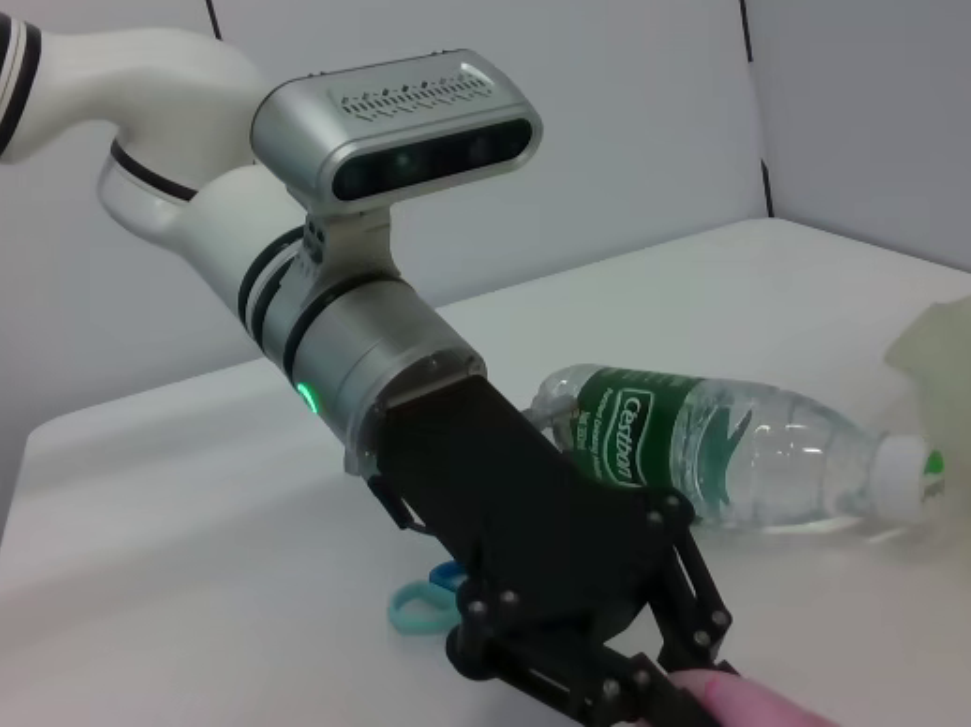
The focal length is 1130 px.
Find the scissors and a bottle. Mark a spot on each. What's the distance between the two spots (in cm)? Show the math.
Scissors: pixel (435, 615), depth ≈ 46.8 cm
Bottle: pixel (760, 456), depth ≈ 46.5 cm
Offset across the image ≈ 14.8 cm
Depth offset = 46.8 - 46.5 = 0.3 cm
Distance = √(offset across the image² + depth offset²) = √(14.8² + 0.3²) = 14.8 cm
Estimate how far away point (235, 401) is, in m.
0.784
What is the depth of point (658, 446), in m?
0.483
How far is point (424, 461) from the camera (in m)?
0.373
